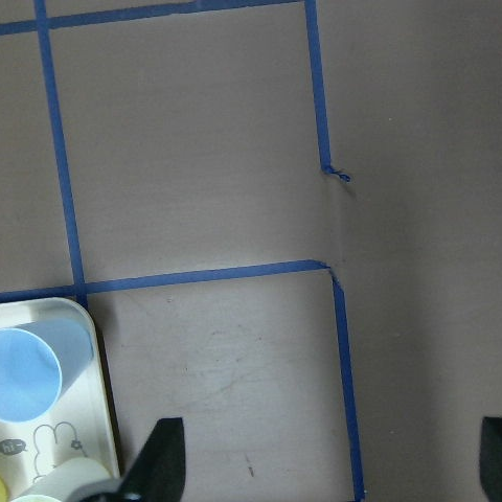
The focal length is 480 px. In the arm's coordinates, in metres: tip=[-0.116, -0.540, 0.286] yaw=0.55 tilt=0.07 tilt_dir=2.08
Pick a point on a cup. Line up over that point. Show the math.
Cup: at (21, 366)
Going straight down, the gripper lands at: (315, 301)
Offset right in the picture: about -0.265 m
Offset up in the picture: about -0.049 m
Picture right, in the arm's axes = (cos(yaw), sin(yaw)) = (cos(0.55), sin(0.55)) = (0.853, 0.523)
Picture up, in the arm's axes = (-sin(yaw), cos(yaw)) = (-0.523, 0.853)
Move = offset right * picture right + offset up * picture up = -0.265 * (0.853, 0.523) + (-0.049) * (-0.523, 0.853) = (-0.200, -0.180) m
Goal = tip + move = (-0.116, -0.540) + (-0.200, -0.180) = (-0.316, -0.720) m
Length of the move = sqrt((-0.200)^2 + (-0.180)^2) = 0.269 m
Already lined up (within 0.02 m)? 0.269 >= 0.02, so no
